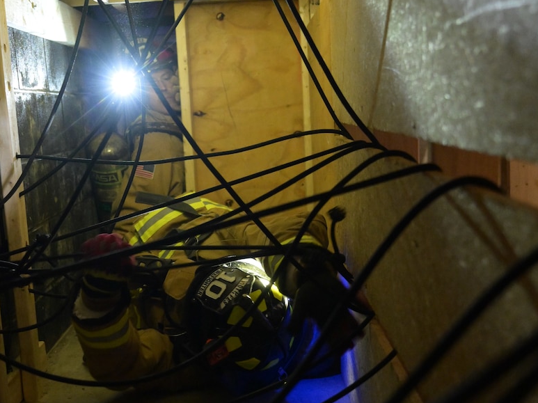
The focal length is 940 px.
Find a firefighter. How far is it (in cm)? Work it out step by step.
Location: (211, 299)
Endpoints: (74, 305), (344, 294)
Span in pixels = √((344 - 74)² + (305 - 294)²) = 270 px
True span ≈ 69.7 cm
Depth = focal length × true span / span in pixels = 940 × 69.7 / 270 = 242.7 cm
